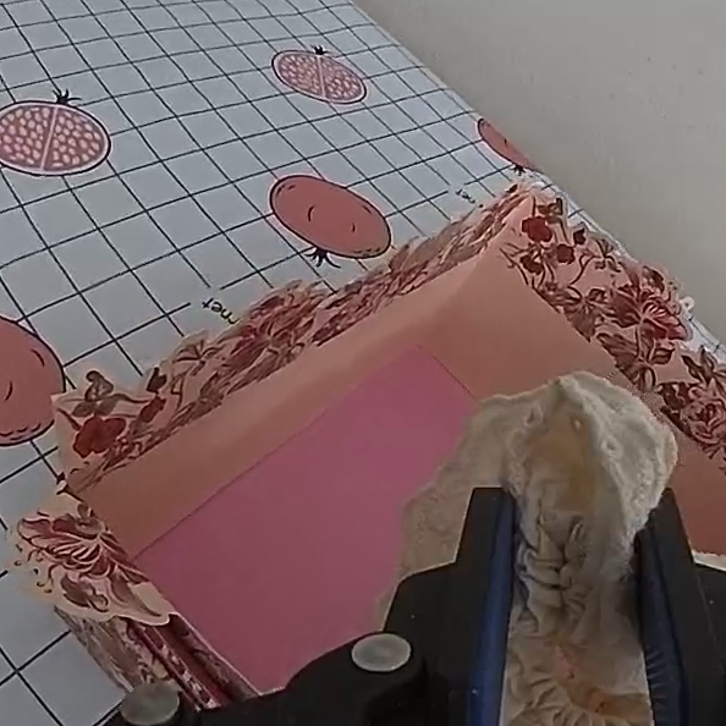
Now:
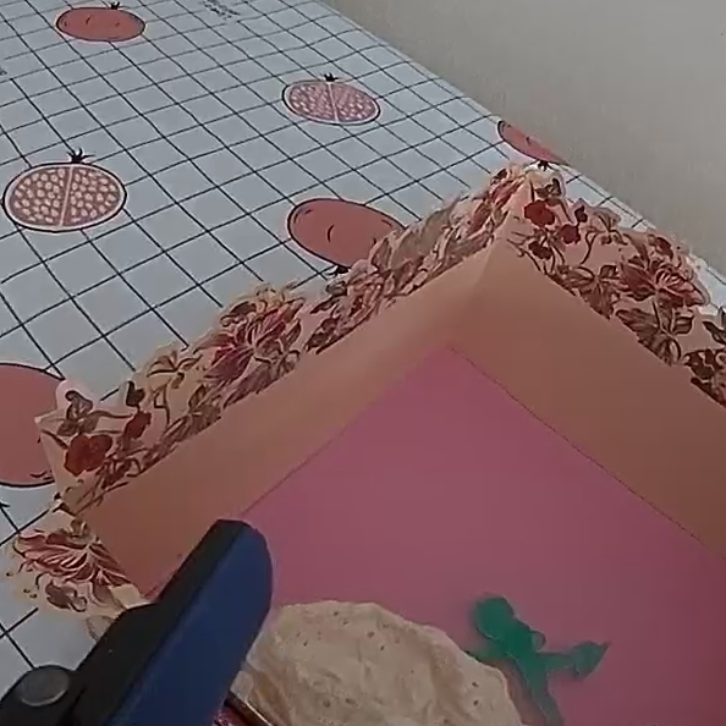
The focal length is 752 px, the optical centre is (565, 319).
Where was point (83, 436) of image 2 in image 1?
[98, 418]
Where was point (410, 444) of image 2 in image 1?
[378, 439]
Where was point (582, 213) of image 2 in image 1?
[580, 235]
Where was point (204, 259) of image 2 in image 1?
[185, 224]
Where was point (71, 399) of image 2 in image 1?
[91, 378]
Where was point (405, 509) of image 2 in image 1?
[371, 504]
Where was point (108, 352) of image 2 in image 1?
[83, 311]
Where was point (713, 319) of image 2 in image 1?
[692, 355]
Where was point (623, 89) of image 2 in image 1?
[605, 105]
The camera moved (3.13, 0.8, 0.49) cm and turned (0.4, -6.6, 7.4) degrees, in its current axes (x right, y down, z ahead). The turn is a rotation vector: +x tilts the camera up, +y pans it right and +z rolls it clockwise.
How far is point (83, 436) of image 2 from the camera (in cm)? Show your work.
Same point in image 1: (98, 418)
Lens distortion: too large to triangulate
Estimated depth ≈ 15.5 cm
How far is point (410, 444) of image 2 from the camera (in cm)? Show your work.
Same point in image 1: (378, 439)
Lens distortion: small
Corrected for the turn = (378, 439) rotated by (-0.4, 6.6, -7.4) degrees = (484, 459)
Disparity in x = 484 - 410 = 74 px
Pixels from centre = 484 - 565 = -81 px
Depth = (focal length · move right - pixels from centre · move ahead) / disparity = (752 · 3.13 - (-81) · 0.49) / 74 = (2353.76 - (-39.69)) / 74 = 2393.45 / 74 = 32.3 cm
